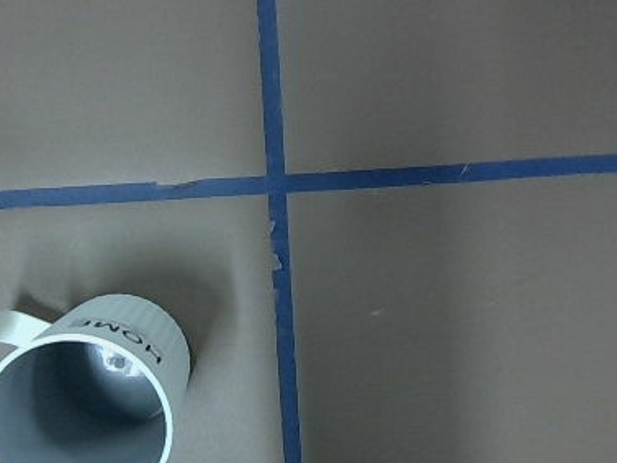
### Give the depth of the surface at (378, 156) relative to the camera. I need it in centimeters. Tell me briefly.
Close to 41 centimeters.

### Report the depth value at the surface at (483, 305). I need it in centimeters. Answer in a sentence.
It's roughly 42 centimeters from the lens.

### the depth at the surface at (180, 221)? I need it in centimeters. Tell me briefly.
About 41 centimeters.

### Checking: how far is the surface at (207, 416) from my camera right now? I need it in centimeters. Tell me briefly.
42 centimeters or so.

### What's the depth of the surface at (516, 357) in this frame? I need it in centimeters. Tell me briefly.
42 centimeters, roughly.

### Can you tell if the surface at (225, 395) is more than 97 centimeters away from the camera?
Nope

